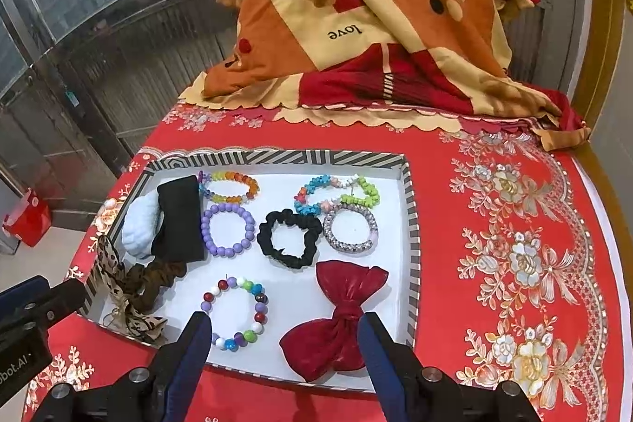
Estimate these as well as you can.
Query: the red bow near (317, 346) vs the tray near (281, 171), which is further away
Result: The tray
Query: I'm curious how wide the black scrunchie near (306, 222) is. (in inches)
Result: 2.4in
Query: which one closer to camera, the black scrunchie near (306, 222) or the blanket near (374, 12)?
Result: The black scrunchie
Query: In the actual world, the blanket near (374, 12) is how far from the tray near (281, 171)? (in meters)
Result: 0.338m
